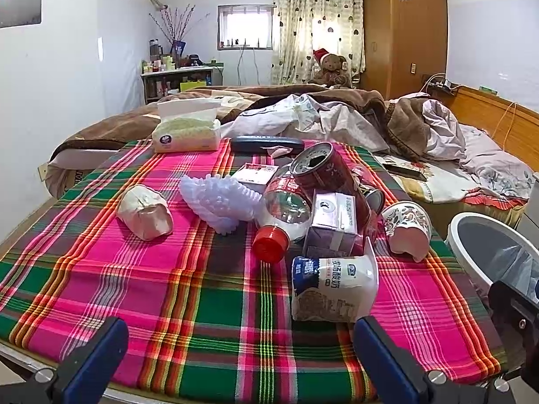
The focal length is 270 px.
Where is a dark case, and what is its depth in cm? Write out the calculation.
Position in the image: (268, 144)
Edge pixels: (230, 144), (304, 146)
Apparent size = √((304 − 230)² + (146 − 144)²) = 74 px
Physical size ≈ 14.4 cm
Distance from the camera = focal length × physical size / apparent size = 270 × 14.4 / 74 = 52.5 cm
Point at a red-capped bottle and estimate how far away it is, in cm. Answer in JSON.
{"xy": [281, 219], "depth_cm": 24.2}
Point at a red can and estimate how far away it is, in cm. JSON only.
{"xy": [325, 171], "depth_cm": 21.4}
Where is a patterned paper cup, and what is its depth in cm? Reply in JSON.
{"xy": [409, 226], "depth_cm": 24.7}
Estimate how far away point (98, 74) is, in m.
1.496
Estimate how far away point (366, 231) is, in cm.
24.9
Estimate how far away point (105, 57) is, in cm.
151.2
